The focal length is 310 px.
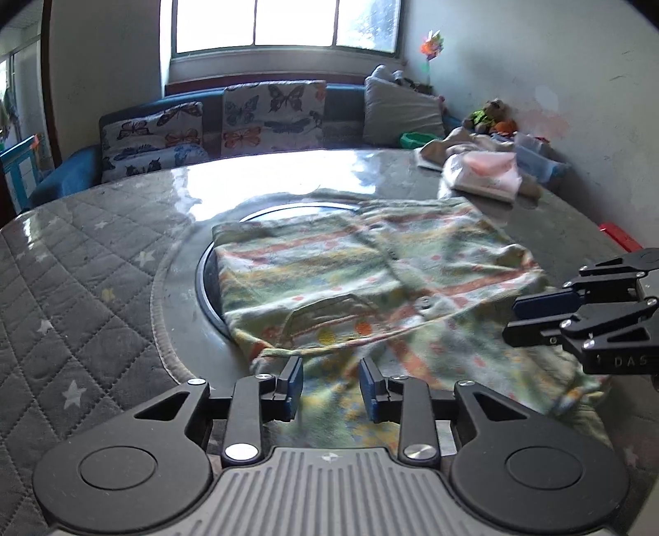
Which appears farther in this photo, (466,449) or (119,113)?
(119,113)

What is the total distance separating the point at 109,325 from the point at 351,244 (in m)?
0.248

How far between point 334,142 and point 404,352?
1881 millimetres

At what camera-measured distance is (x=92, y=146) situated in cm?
125.3

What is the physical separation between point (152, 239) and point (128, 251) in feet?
0.106

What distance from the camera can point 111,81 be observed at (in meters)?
1.152

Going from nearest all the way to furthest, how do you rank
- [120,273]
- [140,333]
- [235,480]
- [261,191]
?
[235,480] < [140,333] < [120,273] < [261,191]

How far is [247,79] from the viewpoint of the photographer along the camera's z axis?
1691 millimetres

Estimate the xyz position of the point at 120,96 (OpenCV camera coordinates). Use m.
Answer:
(-1.293, -1.184, 1.252)

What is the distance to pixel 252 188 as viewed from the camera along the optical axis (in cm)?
41.6

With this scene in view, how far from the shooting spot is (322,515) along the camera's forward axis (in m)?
0.044

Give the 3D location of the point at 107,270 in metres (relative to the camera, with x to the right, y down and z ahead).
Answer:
(-0.238, -0.020, 0.260)

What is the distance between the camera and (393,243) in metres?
0.320

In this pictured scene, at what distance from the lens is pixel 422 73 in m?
2.170

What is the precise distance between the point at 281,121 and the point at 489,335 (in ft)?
5.755

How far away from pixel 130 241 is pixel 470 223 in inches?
16.47

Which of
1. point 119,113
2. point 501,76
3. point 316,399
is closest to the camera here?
point 316,399

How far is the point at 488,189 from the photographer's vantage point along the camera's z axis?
44.4 cm

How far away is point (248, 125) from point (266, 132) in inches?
4.58

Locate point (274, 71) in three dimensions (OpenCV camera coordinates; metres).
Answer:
(-0.465, -1.765, 1.977)

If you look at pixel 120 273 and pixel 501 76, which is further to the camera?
pixel 501 76

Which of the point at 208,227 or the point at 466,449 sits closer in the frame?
the point at 466,449

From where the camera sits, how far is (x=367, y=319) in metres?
0.237
